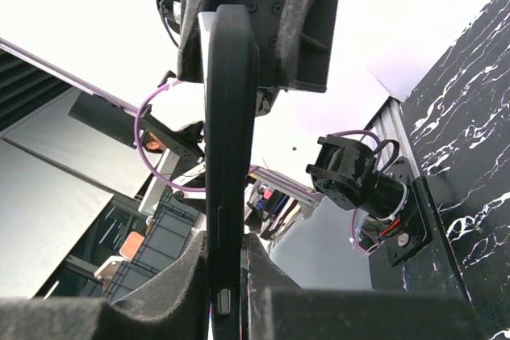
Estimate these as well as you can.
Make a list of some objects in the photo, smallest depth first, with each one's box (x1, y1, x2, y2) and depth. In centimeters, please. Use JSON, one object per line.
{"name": "orange box", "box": [119, 231, 144, 260], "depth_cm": 263.2}
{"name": "gray plastic crate", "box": [133, 208, 193, 273], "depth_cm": 271.4}

